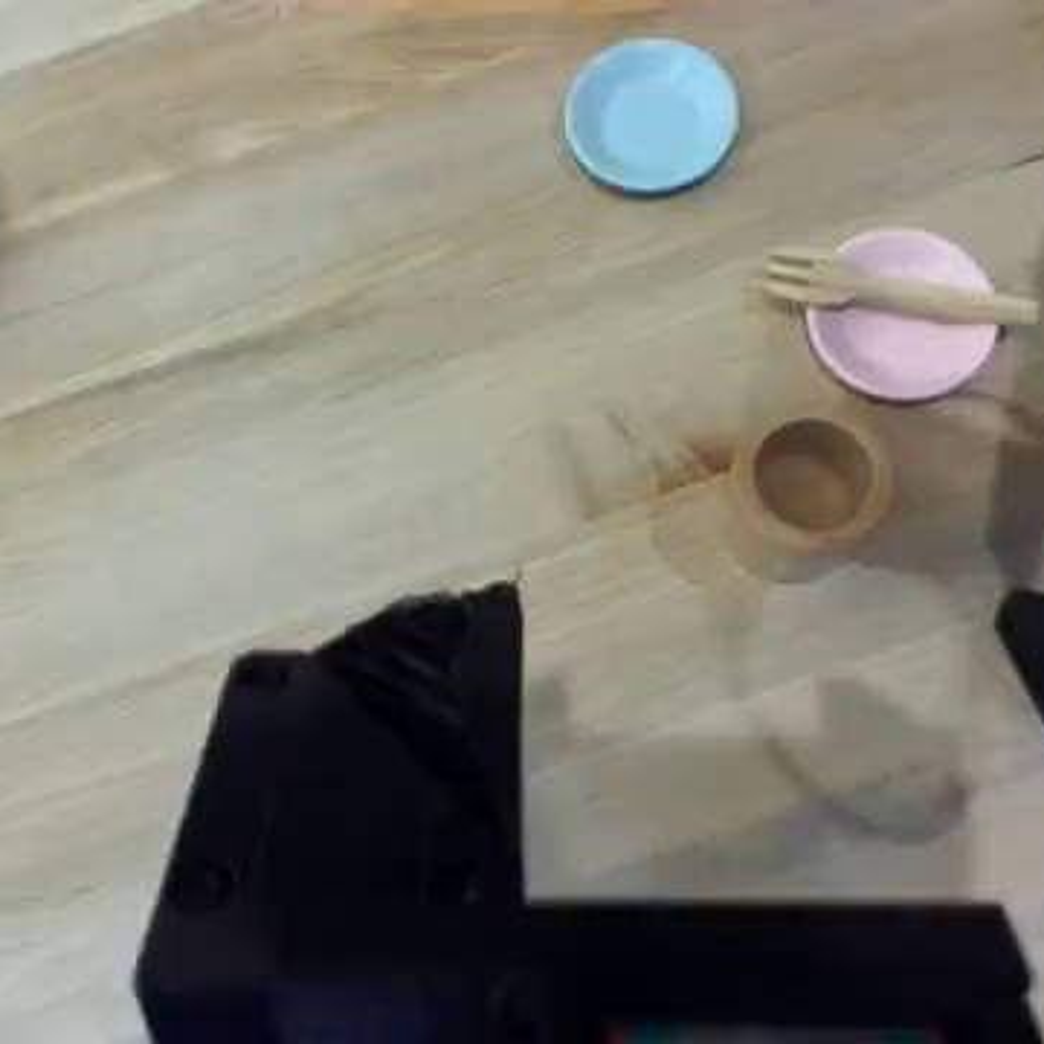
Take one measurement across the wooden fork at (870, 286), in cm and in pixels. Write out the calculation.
True size ≈ 11.2 cm
Edges: (765, 271), (1035, 310)
Size in the image = √((1035 - 765)² + (310 - 271)²) = 273 px
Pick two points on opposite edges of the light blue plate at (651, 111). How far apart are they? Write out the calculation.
True size ≈ 7.8 cm
Edges: (566, 116), (738, 116)
Size in the image = 738 - 566 = 172 px
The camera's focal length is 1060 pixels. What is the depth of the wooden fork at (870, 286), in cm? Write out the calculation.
Depth = focal length × true size / size in the image = 1060 × 11.2 / 273 = 43.5 cm
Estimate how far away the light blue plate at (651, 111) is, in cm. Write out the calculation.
Depth = focal length × true size / size in the image = 1060 × 7.8 / 172 = 48.1 cm
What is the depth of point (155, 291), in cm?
49.7
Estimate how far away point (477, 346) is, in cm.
47.6
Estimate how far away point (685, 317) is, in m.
0.47
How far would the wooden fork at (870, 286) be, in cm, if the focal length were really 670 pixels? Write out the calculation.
Depth = focal length × true size / size in the image = 670 × 11.2 / 273 = 27.5 cm
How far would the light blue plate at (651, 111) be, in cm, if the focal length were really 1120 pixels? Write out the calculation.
Depth = focal length × true size / size in the image = 1120 × 7.8 / 172 = 50.8 cm
